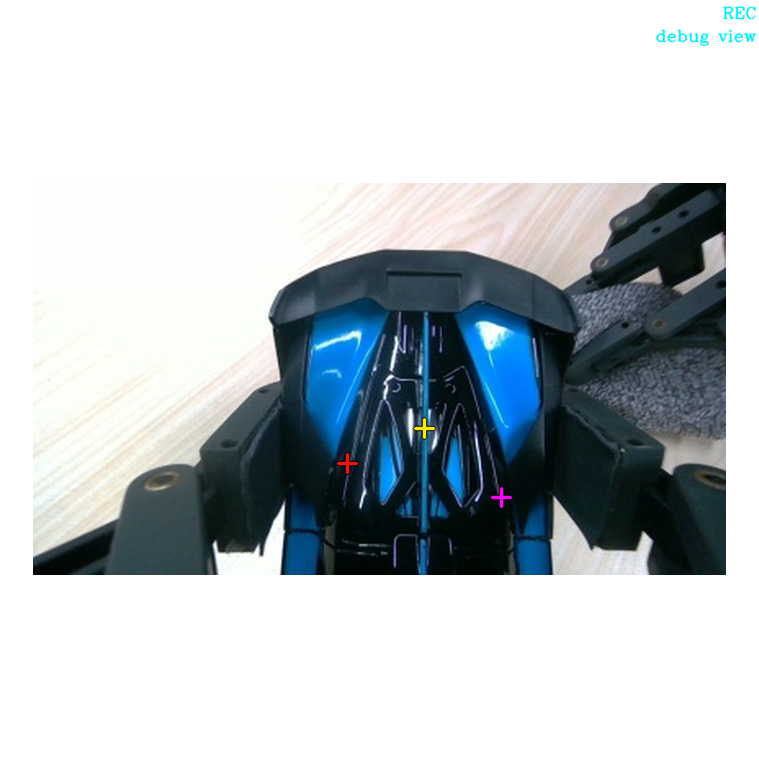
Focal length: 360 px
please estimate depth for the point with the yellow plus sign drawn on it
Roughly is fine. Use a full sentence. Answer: The camera is separated from the point with the yellow plus sign drawn on it by 78 millimeters.
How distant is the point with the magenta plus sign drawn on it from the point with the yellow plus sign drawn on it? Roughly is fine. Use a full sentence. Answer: The distance of the point with the yellow plus sign drawn on it from the point with the magenta plus sign drawn on it is about 23 millimeters.
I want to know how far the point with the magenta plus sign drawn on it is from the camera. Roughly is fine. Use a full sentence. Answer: The depth of the point with the magenta plus sign drawn on it is 78 millimeters.
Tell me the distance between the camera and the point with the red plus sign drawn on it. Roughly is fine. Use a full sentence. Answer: The z-distance from the camera to the point with the red plus sign drawn on it is 80 millimeters.
